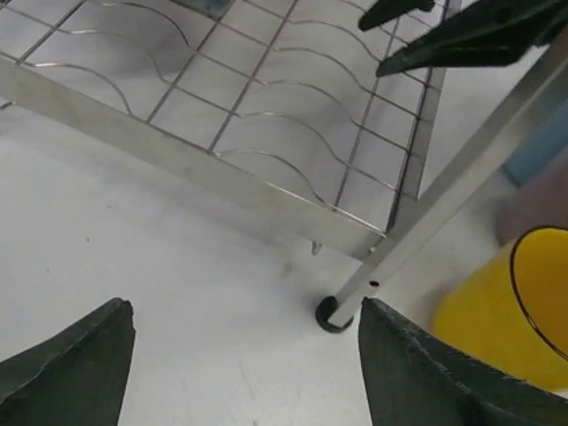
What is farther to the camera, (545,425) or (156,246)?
(156,246)

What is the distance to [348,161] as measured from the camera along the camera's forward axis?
416mm

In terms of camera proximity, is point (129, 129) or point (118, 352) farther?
point (129, 129)

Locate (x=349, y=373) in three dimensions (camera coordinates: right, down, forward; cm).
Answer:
(4.0, 9.8, 31.9)

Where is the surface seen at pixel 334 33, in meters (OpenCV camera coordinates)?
(0.046, -0.165, 0.502)

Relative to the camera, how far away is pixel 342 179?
40.2cm

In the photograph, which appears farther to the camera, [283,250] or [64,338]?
[283,250]

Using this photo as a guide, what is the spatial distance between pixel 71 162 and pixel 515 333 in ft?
0.925

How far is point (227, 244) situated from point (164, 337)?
7.6 cm

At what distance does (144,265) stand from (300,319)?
10.2cm

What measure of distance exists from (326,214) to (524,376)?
0.140 m

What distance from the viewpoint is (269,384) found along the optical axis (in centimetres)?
30.0

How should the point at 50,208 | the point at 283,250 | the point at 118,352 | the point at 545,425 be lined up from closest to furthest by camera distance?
the point at 545,425 < the point at 118,352 < the point at 50,208 < the point at 283,250

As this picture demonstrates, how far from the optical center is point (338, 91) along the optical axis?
460mm

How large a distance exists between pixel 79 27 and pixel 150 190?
157 mm

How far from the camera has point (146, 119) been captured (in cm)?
37.6

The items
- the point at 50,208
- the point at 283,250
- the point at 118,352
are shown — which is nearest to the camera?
the point at 118,352

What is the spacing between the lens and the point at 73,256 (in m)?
0.303

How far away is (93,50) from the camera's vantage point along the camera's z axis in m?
0.396

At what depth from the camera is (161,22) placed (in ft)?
1.430

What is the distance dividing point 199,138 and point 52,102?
0.119m

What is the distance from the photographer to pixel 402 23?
1.788ft

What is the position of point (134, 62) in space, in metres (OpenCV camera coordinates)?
(-0.114, -0.114, 0.402)
